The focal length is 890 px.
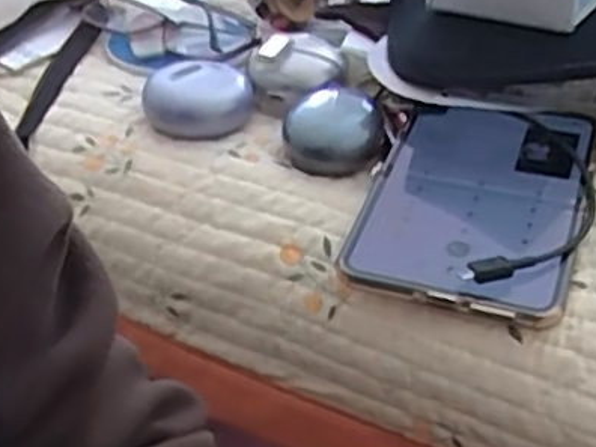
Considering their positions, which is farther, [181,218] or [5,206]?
[181,218]

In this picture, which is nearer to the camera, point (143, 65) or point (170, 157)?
point (170, 157)

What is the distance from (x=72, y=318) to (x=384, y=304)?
0.496 feet

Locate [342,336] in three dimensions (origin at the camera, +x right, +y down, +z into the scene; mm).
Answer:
(20, 51, 403)

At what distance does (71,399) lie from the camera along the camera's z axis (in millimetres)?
264

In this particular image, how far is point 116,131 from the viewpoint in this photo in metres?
0.497

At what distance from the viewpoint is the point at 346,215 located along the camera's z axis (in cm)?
42.7

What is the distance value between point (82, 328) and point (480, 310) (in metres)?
0.166

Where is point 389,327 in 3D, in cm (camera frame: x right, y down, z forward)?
(4.0, 4.6, 39.0)

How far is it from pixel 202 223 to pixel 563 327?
0.600 feet

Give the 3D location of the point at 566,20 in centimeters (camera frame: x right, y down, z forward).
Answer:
(13.2, -10.0, 44.1)

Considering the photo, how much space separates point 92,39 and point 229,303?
0.772 ft

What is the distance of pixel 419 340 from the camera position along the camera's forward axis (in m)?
0.383

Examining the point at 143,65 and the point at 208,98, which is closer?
the point at 208,98

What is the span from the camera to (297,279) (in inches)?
16.38

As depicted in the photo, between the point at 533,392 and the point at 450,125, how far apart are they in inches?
6.11

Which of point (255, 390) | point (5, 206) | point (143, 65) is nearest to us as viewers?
point (5, 206)

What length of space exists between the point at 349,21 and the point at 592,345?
0.905 feet

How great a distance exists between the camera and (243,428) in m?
0.451

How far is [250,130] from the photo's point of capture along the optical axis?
0.492 m

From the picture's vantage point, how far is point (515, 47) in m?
0.496

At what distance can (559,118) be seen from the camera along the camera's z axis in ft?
1.502

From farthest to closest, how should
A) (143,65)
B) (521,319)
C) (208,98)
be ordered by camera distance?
(143,65) → (208,98) → (521,319)
